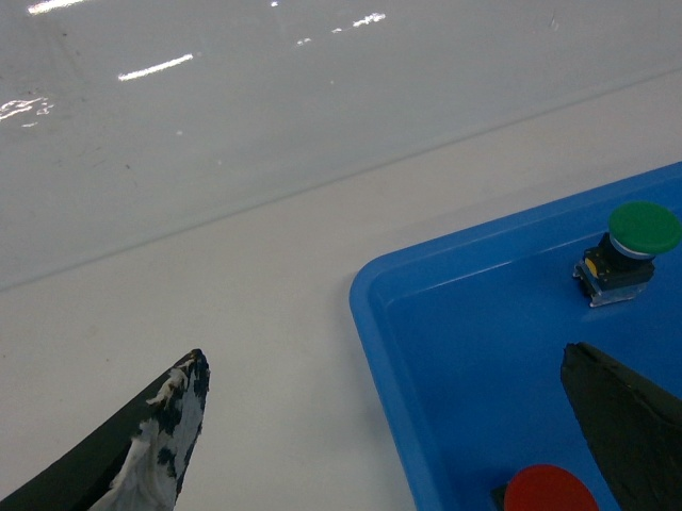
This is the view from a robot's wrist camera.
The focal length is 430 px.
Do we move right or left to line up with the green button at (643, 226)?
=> right
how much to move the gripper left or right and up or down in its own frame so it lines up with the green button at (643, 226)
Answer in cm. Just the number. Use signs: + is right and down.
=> (16.5, 3.7)
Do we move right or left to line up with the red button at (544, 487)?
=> right
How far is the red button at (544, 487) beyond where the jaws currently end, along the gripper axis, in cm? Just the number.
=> 3.6
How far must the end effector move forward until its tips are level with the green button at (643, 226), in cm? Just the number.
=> 15.3
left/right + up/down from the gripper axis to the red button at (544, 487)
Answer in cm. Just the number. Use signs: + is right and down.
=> (7.6, 10.7)
